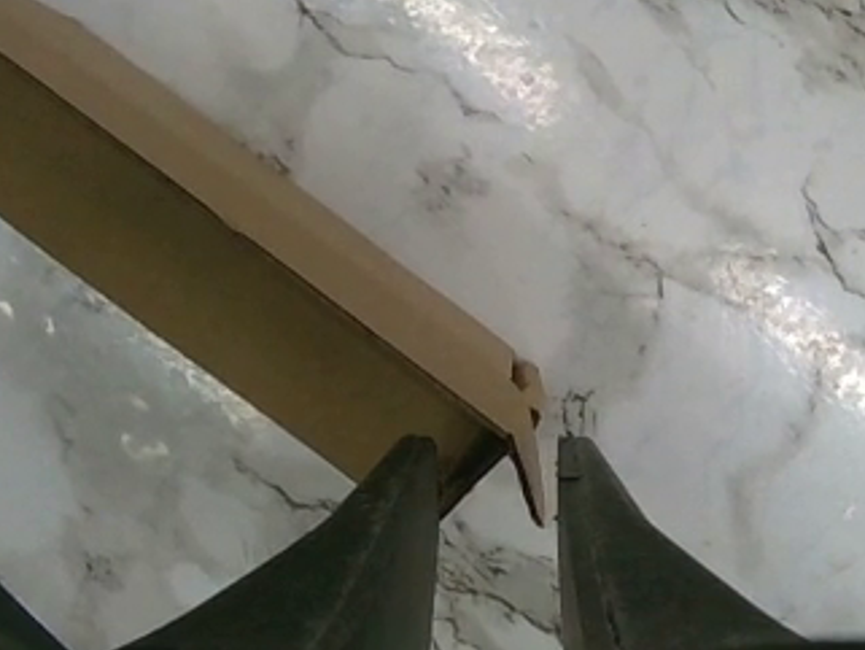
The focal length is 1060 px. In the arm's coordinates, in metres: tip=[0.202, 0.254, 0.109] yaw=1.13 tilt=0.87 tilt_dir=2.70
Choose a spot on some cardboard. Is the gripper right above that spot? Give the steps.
Cardboard: at (133, 187)
Going straight down, the gripper lands at: (497, 451)
Gap right in the picture ≈ -0.054 m
Gap up in the picture ≈ 0.040 m
Picture right, in the arm's axes = (cos(yaw), sin(yaw)) = (cos(1.13), sin(1.13)) = (0.427, 0.904)
Picture up, in the arm's axes = (-sin(yaw), cos(yaw)) = (-0.904, 0.427)
Move = gap right × picture right + gap up × picture up = -0.054 × (0.427, 0.904) + 0.040 × (-0.904, 0.427) = (-0.059, -0.032) m
Target = tip + move = (0.202, 0.254) + (-0.059, -0.032) = (0.143, 0.222) m
Distance to move = √((-0.059)² + (-0.032)²) = 0.067 m
Lined up (within 0.02 m)? 0.067 ≥ 0.02, so no
